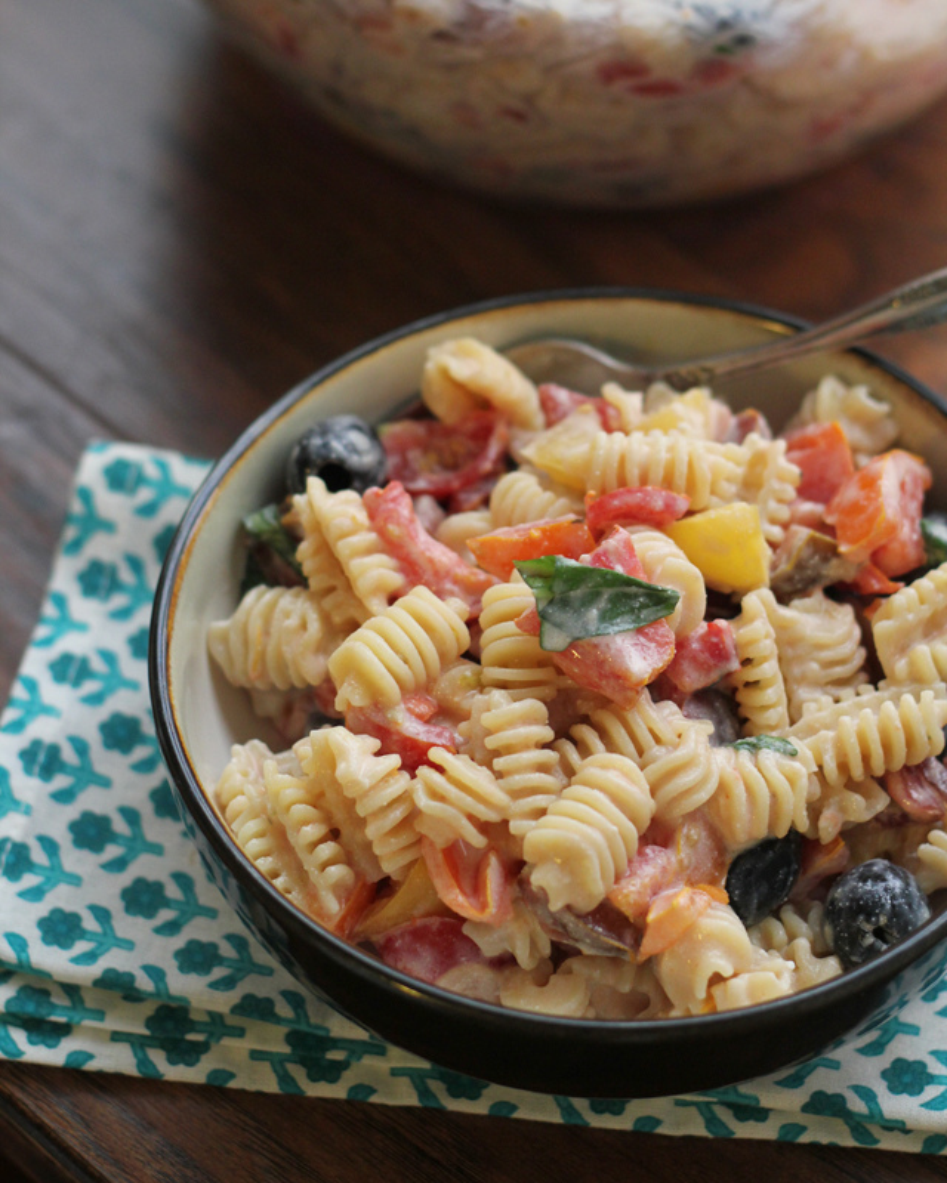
### How far back from the lens is pixel <576, 892> (centimeters)?
approx. 26.3 cm

### Estimate the camera's range to the black olive at <872, 910>. [centimeters]
approx. 27.4 cm

### What's the depth of the yellow bell pepper piece at <725, 546> in this frame (centimeters)?
approx. 29.8 cm

### How far does the spiral pasta piece at <647, 465> lie from the point of view of this shot (centimeters)?
approx. 30.4 cm

### Measure the straight-line distance from the spiral pasta piece at <647, 465> to the green basil leaf at <589, 601>. [centimeters]
approx. 3.8 cm

